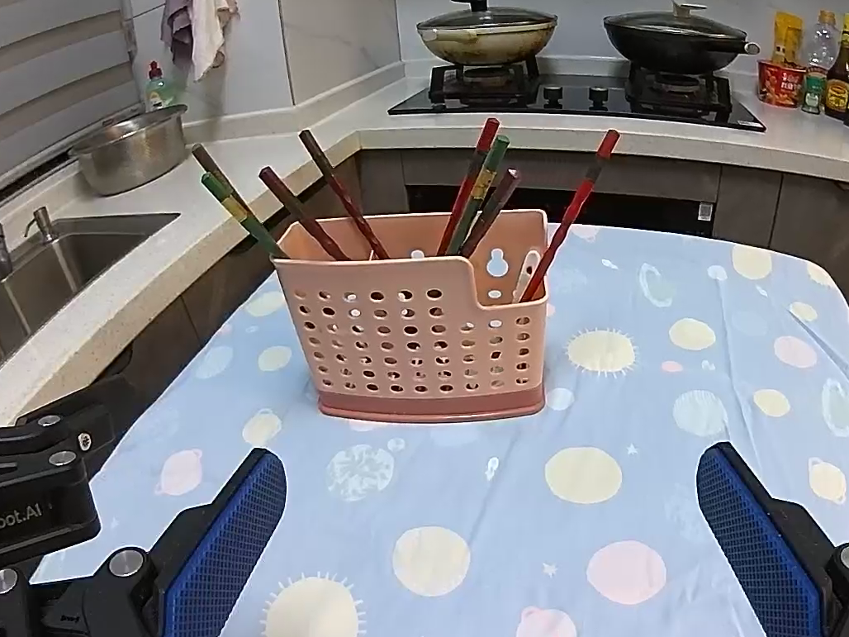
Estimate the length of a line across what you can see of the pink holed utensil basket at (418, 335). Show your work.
Real size ≈ 17.7 cm
Edge pixels: (294, 322), (546, 314)
Size in the image = √((546 - 294)² + (322 - 314)²) = 252 px
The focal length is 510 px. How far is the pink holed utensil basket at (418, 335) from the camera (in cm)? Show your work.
Depth = focal length × real size / size in the image = 510 × 17.7 / 252 = 35.8 cm
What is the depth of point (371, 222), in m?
0.362
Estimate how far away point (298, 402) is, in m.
0.408
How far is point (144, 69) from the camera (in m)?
0.912
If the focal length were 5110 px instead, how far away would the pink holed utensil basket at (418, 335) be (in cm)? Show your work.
Depth = focal length × real size / size in the image = 5110 × 17.7 / 252 = 358.9 cm
